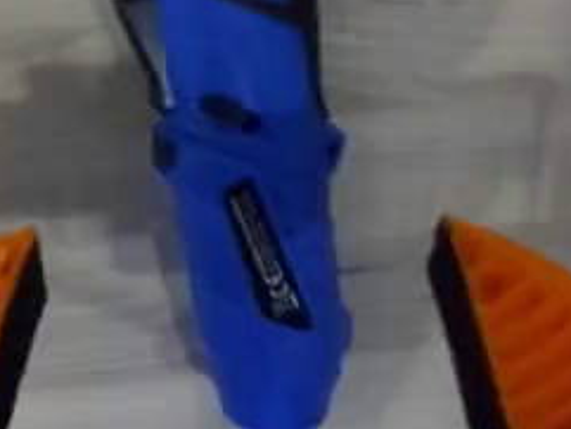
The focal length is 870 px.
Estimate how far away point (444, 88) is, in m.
0.291
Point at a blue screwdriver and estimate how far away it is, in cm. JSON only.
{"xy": [216, 8], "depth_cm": 23.4}
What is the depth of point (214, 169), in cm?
24.8
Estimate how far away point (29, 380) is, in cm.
30.5
